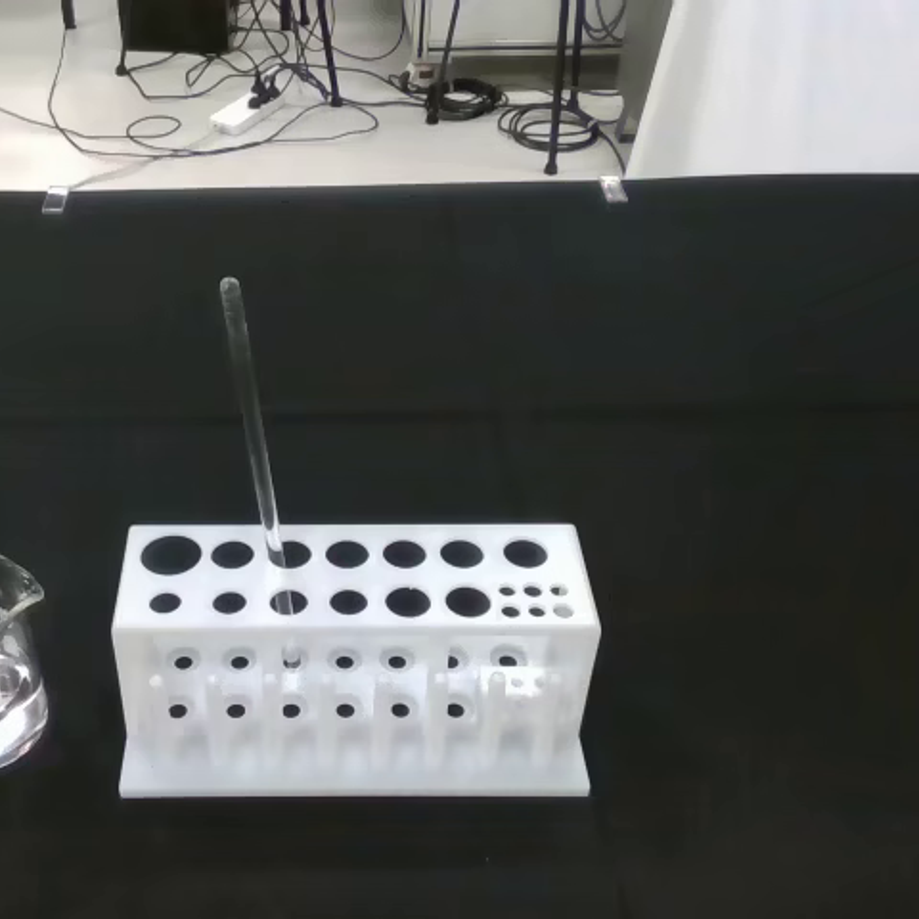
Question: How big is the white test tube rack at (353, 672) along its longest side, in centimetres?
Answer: 22.4

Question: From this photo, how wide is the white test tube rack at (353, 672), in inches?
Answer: 5.2

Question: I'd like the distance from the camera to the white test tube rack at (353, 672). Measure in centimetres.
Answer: 55.9

